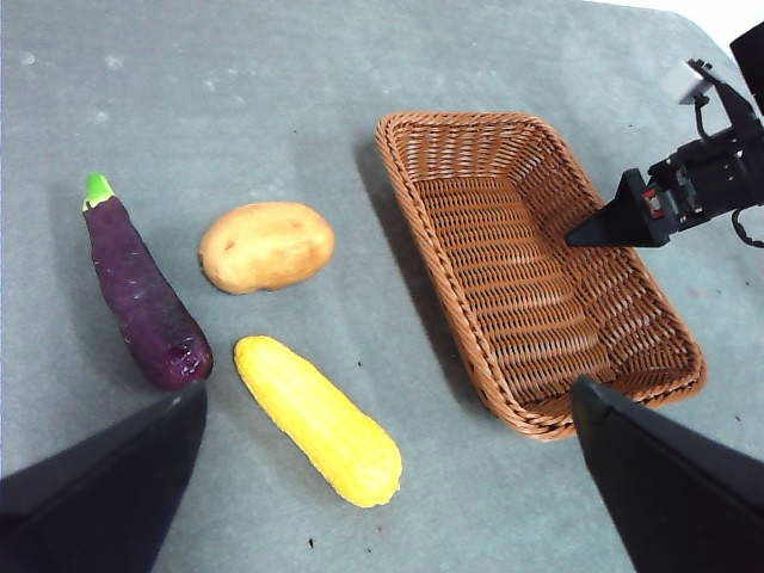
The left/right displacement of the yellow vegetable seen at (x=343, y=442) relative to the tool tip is 0.028 m left.
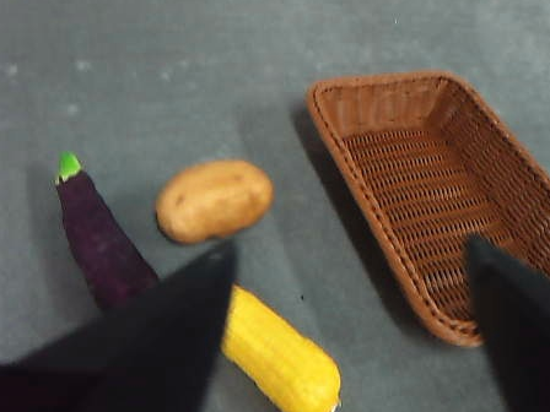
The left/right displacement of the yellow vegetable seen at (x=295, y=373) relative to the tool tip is 0.036 m left.
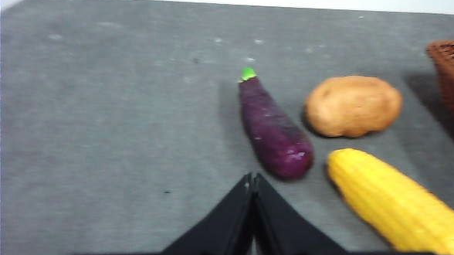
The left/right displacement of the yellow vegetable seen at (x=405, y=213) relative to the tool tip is 0.100 m right.
